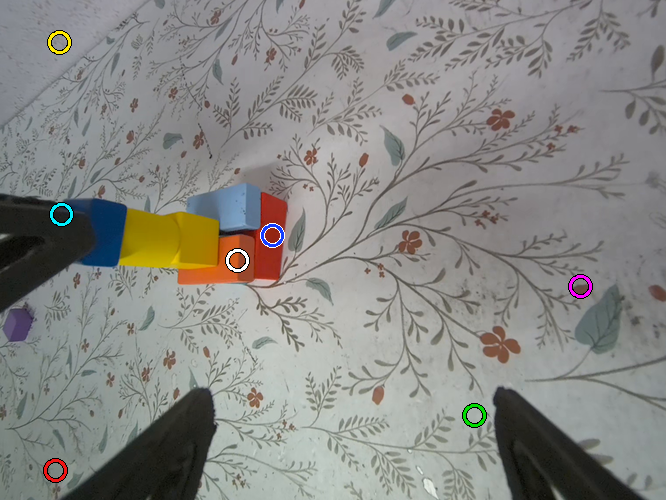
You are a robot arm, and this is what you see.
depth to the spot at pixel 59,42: 49.0 cm
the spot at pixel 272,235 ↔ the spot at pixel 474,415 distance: 17.3 cm
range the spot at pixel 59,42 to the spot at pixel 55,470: 56.9 cm
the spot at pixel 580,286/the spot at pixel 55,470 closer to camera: the spot at pixel 580,286
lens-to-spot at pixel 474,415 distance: 16.3 cm
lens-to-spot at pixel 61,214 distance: 12.7 cm
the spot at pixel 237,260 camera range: 20.1 cm
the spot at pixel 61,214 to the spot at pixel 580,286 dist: 24.2 cm
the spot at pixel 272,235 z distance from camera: 23.0 cm
